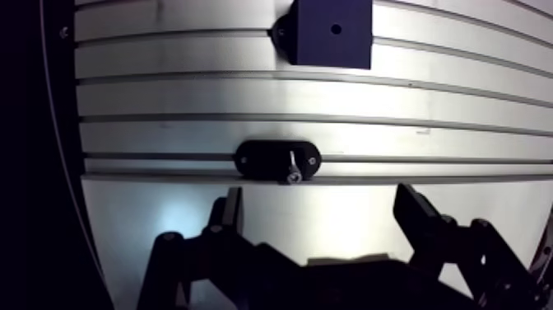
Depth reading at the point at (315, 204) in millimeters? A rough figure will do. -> The depth is 396 mm.
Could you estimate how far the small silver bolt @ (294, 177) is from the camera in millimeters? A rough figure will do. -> Roughly 346 mm from the viewpoint.
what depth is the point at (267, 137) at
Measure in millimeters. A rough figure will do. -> Depth: 381 mm.
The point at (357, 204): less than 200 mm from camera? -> Nope
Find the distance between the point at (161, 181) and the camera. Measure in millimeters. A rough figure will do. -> About 383 mm from the camera.
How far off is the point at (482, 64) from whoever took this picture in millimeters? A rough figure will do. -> Maybe 350 mm.
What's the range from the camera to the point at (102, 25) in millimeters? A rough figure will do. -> 335 mm or so.
